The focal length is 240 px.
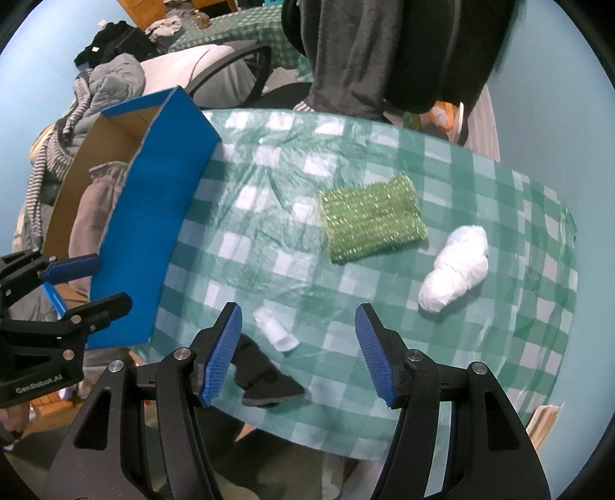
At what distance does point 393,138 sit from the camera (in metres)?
0.254

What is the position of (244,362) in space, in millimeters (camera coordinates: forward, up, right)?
(203, -106, -50)

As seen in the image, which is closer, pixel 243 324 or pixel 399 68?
pixel 243 324

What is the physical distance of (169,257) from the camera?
0.276 m

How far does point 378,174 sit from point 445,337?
19.2 cm

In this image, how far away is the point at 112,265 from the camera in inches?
7.27

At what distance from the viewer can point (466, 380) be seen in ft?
0.198

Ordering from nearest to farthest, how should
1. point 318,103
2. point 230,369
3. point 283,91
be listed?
point 230,369 → point 318,103 → point 283,91

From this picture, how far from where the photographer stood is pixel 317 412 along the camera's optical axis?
8.11 inches

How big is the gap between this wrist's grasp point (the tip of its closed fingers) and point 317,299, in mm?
106

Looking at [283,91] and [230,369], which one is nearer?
[230,369]

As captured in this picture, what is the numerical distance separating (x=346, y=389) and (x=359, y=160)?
0.251 m

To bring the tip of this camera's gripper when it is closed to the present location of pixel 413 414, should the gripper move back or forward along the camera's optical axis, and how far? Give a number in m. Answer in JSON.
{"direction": "back", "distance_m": 0.080}

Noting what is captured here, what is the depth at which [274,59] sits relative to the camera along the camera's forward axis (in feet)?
3.889

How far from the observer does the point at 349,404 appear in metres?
0.202

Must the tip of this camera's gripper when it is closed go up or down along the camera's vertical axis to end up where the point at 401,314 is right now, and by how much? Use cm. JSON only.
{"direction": "down", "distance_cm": 2.8}

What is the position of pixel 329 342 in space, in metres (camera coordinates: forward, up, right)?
(0.221, -0.092, 0.032)

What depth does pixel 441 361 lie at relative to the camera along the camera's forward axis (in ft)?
0.631

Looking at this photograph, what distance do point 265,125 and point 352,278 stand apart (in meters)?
0.230

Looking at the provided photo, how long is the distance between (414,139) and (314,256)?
0.636ft

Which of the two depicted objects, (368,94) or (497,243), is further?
(368,94)

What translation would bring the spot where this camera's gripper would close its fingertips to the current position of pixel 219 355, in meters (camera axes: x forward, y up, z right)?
(-0.046, -0.005, -0.032)

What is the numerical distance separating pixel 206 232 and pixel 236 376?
169mm

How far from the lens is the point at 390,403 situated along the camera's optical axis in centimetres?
6.3

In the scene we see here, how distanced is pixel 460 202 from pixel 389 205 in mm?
95

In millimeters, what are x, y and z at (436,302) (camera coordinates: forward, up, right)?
(178, -46, 121)

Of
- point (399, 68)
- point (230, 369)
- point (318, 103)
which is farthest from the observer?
point (318, 103)
